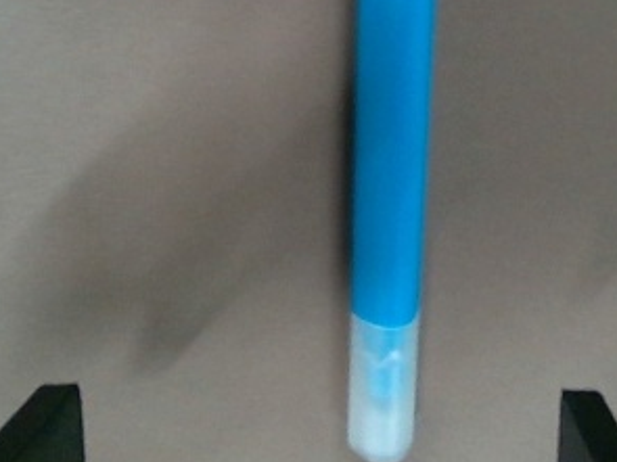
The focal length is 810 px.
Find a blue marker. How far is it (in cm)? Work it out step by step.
Pixel: (396, 172)
Opposite edges: (349, 156), (426, 158)
Apparent size = √((426 − 349)² + (158 − 156)²) = 77 px
Actual size ≈ 1.6 cm
Distance = focal length × actual size ÷ apparent size = 810 × 1.6 ÷ 77 = 16.8 cm
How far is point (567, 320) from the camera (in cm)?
19.9
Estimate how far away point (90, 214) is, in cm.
16.4
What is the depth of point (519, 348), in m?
0.20
